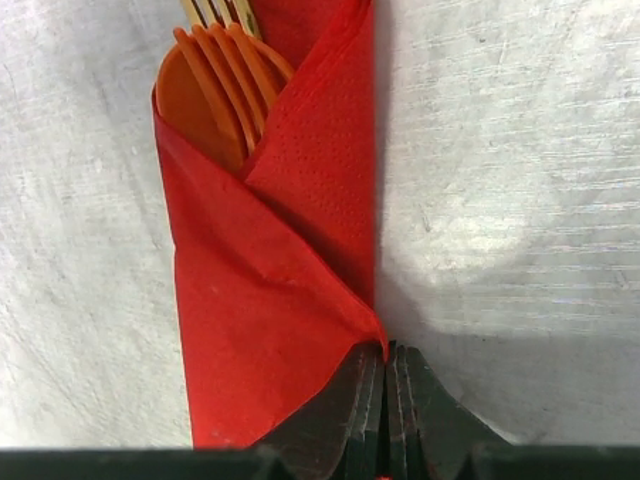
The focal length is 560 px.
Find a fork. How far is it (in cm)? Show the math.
Pixel: (240, 74)
Endpoints: (184, 56), (256, 21)
Apparent size = √((256 - 184)² + (56 - 21)²) = 80 px
True size ≈ 1.9 cm
Distance = focal length · true size / apparent size = 560 · 1.9 / 80 = 13.3 cm
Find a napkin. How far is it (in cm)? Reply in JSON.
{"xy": [274, 239], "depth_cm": 14.0}
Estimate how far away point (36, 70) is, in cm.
21.4
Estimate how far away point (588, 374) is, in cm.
12.2
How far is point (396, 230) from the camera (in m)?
0.140
